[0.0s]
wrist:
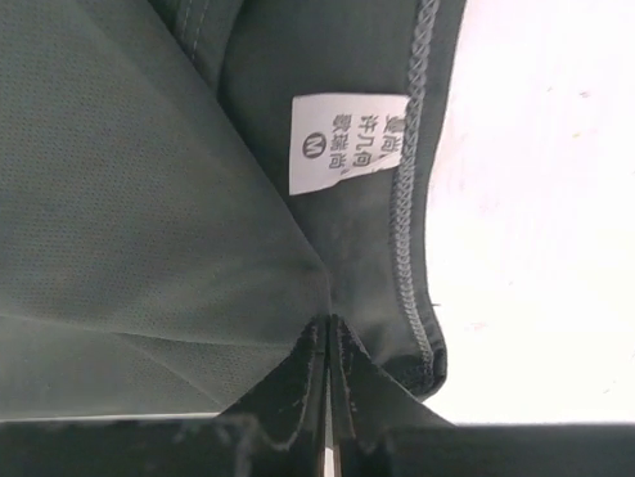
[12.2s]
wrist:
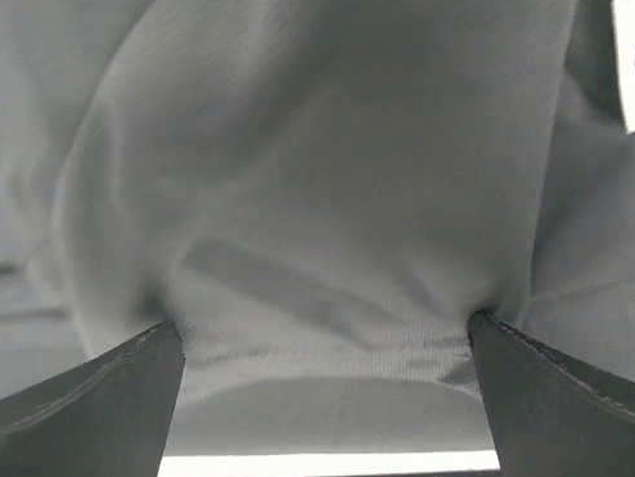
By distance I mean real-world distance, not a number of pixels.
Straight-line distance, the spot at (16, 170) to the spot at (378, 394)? 5.5 inches
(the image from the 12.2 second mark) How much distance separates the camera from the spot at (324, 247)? 5.9 inches
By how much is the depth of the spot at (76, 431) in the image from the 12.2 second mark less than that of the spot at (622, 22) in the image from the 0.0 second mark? 1.1 inches
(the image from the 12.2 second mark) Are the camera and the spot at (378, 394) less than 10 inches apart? Yes
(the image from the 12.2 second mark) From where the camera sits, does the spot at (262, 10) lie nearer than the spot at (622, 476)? No
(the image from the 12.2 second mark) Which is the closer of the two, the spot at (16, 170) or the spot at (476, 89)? The spot at (476, 89)
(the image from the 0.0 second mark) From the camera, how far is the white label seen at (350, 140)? 4.5 inches
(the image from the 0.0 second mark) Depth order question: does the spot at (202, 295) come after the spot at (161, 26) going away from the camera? Yes
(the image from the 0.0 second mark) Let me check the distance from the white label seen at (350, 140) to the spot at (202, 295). 2.2 inches
